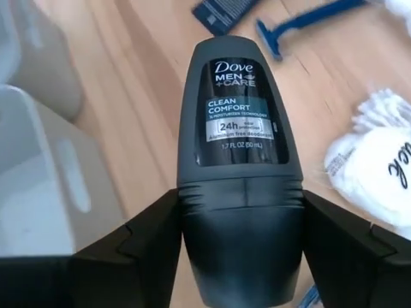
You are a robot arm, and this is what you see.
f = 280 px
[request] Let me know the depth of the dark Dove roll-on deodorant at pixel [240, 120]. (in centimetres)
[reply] 9.3 centimetres.
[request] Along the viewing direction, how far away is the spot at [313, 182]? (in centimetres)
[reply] 20.6 centimetres.
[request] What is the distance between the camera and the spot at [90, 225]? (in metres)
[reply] 0.176 metres.
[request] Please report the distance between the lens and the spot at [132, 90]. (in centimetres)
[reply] 25.7 centimetres.
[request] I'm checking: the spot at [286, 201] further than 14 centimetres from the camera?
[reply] No.
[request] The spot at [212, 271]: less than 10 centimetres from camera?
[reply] Yes.
